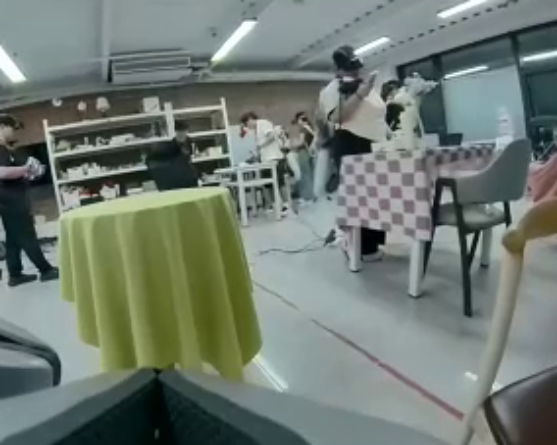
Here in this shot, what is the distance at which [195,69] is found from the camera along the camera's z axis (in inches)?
180.69

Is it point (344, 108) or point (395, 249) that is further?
point (395, 249)

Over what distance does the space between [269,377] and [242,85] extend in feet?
16.859

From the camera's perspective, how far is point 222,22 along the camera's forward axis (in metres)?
3.758

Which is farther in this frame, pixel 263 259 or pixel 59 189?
pixel 59 189

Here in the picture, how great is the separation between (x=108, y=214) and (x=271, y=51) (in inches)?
217.95

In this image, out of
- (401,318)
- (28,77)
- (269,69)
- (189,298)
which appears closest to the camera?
(189,298)

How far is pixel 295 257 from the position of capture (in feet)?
8.154

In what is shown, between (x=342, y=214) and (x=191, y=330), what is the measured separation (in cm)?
150.6

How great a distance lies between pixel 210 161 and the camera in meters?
4.909

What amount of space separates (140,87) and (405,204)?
4.493 metres

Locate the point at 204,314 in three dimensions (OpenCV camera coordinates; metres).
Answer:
(-0.201, 0.269, 0.819)

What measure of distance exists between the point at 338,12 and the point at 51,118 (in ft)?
15.881

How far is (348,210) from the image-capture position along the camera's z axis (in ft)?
6.604

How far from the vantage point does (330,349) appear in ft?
4.149

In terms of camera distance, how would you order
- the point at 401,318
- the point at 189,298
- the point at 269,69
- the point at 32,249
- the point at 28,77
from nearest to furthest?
the point at 189,298 < the point at 401,318 < the point at 32,249 < the point at 28,77 < the point at 269,69

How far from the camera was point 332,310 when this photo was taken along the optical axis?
160.5cm

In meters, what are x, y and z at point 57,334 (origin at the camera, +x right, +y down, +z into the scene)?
(-1.194, 0.662, 1.276)

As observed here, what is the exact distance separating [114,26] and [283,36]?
2757 mm

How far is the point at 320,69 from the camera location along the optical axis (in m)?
5.876

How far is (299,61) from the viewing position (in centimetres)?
545.9

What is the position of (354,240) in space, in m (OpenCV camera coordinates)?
(0.494, 0.112, 2.035)

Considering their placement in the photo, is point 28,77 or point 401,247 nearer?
point 401,247
